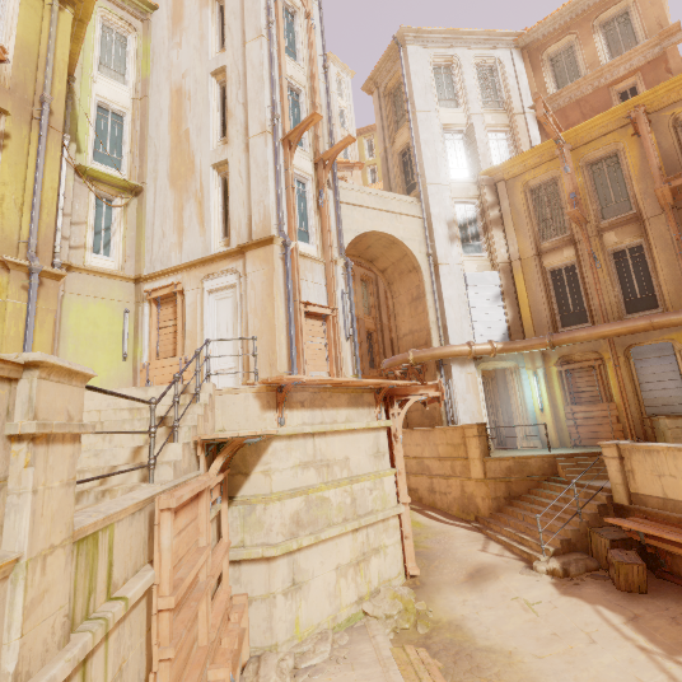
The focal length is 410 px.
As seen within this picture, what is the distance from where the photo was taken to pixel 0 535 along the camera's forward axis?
6.90 ft

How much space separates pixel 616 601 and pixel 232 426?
28.4 feet

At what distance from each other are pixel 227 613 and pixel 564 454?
37.6ft

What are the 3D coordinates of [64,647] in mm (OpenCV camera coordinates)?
(-1675, 1845, 2457)

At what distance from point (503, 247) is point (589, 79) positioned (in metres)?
8.65

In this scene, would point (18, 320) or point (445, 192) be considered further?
point (445, 192)

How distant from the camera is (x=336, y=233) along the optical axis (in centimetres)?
1465

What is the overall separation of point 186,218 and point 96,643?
13.5 metres

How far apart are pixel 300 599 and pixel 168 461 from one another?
4671 mm

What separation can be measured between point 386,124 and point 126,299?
1608cm

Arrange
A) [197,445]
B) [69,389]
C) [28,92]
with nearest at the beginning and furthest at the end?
[69,389]
[197,445]
[28,92]

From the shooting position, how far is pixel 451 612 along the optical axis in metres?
9.15

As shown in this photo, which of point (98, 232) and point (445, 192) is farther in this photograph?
point (445, 192)

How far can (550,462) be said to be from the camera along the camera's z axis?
1366 centimetres

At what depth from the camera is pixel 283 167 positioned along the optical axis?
13.4 metres

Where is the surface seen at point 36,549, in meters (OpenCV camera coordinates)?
(-1.68, 1.14, 2.23)

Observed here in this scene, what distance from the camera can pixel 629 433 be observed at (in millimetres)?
14511

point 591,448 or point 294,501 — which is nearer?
point 294,501

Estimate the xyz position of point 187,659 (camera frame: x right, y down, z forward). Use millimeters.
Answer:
(-1784, 3688, 4747)

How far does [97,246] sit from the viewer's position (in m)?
14.1

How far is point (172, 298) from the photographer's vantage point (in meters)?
13.7

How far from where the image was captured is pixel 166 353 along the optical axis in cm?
1341

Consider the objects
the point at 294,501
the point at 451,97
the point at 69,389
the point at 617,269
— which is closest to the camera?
the point at 69,389
